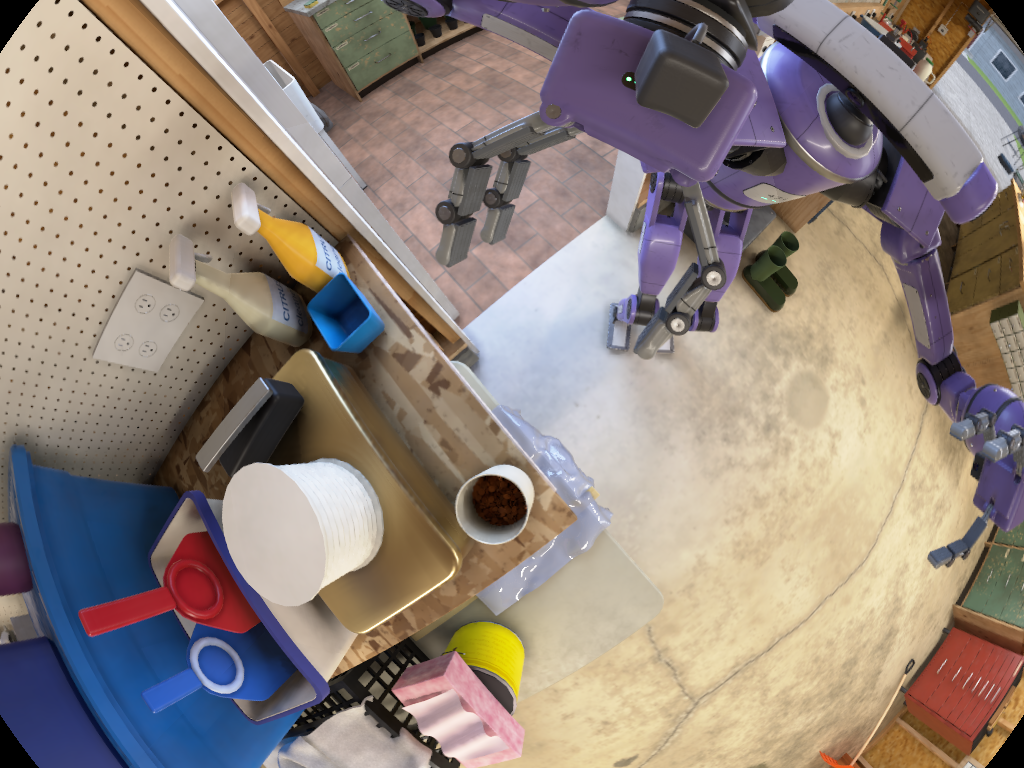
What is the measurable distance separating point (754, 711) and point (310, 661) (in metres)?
2.395

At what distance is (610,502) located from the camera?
1455 mm

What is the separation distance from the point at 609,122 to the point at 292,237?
0.447 metres

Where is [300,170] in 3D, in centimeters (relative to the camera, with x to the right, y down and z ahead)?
(-30.5, -30.8, 40.6)

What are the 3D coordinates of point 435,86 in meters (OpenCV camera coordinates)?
(-0.525, -2.043, 1.906)

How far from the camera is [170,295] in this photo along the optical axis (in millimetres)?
361

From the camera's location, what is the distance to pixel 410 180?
5.867ft

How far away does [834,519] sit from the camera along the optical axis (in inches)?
50.62

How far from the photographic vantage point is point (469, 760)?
17.16 inches

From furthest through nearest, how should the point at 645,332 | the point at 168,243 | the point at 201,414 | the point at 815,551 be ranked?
the point at 815,551
the point at 201,414
the point at 168,243
the point at 645,332

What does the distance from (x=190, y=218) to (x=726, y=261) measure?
44.84 inches

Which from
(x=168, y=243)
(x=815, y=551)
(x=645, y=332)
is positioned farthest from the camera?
(x=815, y=551)

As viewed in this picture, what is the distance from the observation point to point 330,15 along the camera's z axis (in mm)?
1204

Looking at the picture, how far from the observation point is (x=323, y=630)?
1.226ft

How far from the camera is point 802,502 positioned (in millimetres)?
1331

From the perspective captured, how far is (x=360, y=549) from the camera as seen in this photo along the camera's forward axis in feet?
1.111

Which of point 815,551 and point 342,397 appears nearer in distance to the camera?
point 342,397

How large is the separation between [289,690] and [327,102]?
3359 mm

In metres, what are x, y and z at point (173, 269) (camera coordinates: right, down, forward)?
(-0.390, -0.132, 0.281)

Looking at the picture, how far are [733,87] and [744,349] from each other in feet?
5.563

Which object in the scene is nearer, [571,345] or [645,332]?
[645,332]

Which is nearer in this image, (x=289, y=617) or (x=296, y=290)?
(x=289, y=617)

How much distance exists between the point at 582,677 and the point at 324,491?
5.697 feet
